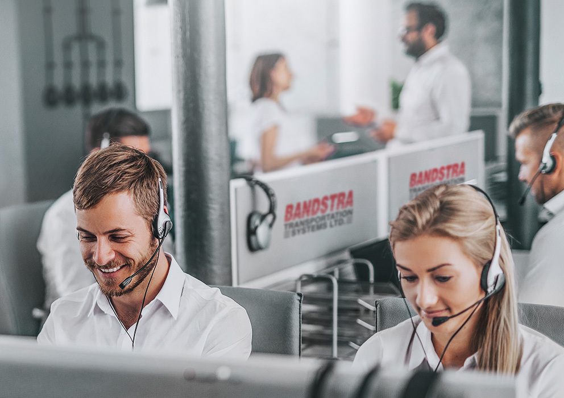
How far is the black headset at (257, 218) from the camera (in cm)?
509.7
